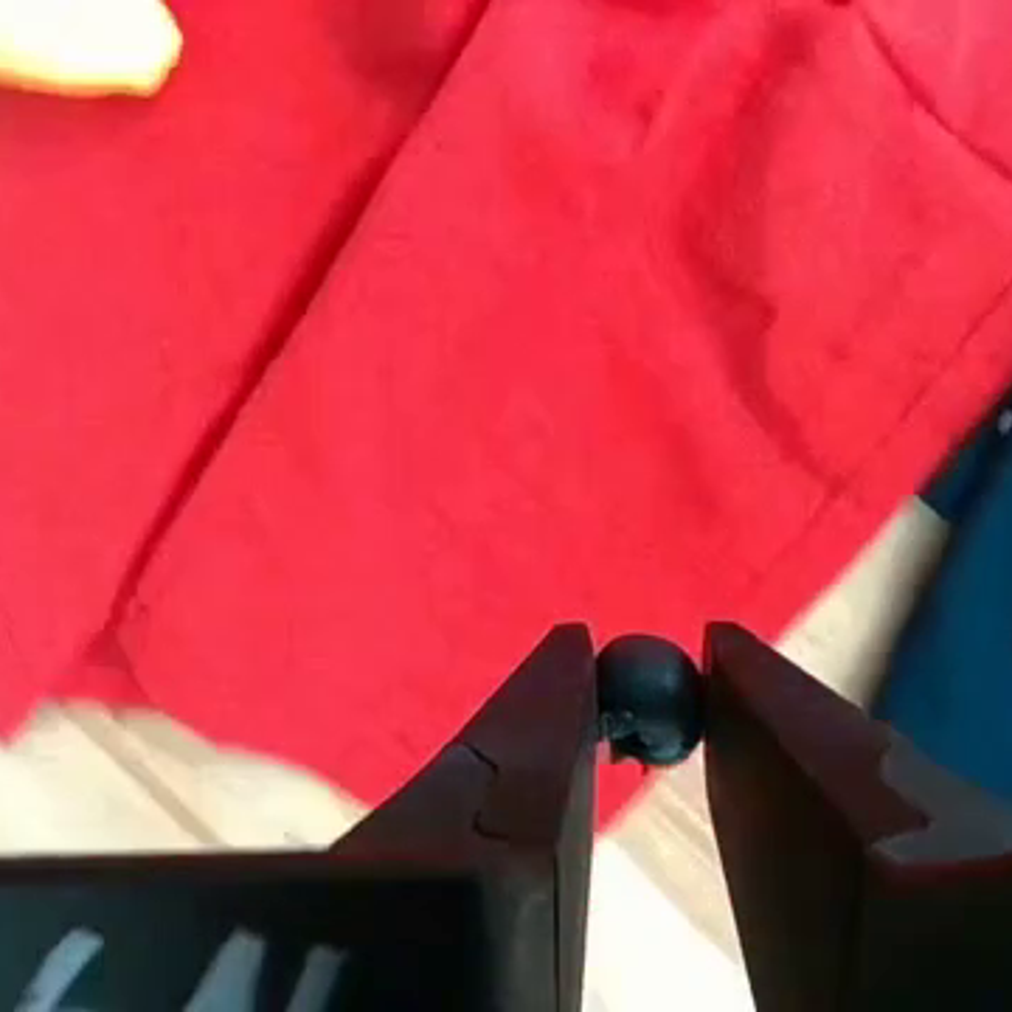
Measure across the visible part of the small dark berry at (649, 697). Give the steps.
Real size ≈ 1.4 cm
Edge pixels: (646, 635), (653, 767)
Apparent size = √((653 - 646)² + (767 - 635)²) = 132 px
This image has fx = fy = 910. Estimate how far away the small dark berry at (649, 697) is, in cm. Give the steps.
Distance from the camera = focal length · real size / apparent size = 910 · 1.4 / 132 = 9.7 cm
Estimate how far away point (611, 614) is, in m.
0.23
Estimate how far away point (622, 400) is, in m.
0.21
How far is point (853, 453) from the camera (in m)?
0.21
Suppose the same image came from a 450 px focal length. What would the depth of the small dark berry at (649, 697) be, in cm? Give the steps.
Distance from the camera = focal length · real size / apparent size = 450 · 1.4 / 132 = 4.8 cm
